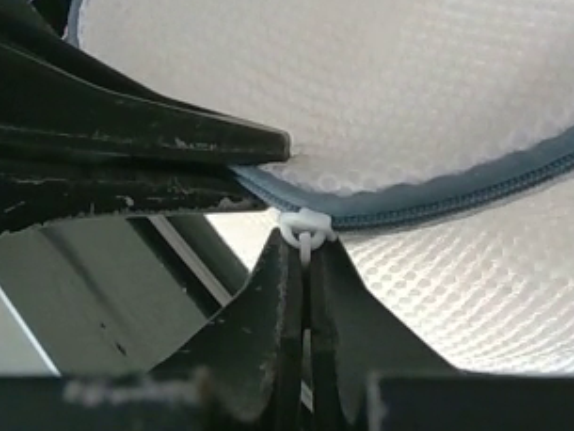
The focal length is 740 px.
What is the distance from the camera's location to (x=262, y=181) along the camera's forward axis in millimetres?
136

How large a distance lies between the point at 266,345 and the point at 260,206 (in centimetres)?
5.5

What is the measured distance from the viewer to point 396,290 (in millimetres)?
143

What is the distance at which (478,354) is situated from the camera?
0.146 meters

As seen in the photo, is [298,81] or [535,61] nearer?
[535,61]

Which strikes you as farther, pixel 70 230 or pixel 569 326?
pixel 70 230

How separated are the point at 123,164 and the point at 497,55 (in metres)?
0.074

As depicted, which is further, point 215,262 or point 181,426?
point 215,262

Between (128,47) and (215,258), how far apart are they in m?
0.186

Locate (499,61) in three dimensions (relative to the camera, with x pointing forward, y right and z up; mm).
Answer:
(141, 42, 30)

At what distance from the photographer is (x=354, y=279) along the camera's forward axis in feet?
0.371

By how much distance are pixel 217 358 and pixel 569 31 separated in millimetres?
96

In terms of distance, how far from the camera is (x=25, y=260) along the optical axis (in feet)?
1.440

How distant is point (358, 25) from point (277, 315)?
85 mm

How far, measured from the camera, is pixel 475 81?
0.140 meters

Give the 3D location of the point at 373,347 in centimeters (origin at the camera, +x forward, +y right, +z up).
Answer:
(8.7, 1.0, -1.5)

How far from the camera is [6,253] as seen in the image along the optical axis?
45.0 centimetres

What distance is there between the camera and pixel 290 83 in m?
0.159

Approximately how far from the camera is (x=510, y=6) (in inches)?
5.78

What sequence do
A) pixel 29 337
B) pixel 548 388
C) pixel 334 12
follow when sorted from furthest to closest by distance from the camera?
pixel 29 337
pixel 334 12
pixel 548 388

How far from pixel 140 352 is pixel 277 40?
10.28 inches

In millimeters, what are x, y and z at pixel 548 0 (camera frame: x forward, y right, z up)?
(144, 53, 43)

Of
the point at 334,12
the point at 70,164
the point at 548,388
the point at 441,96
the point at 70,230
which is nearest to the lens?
the point at 548,388
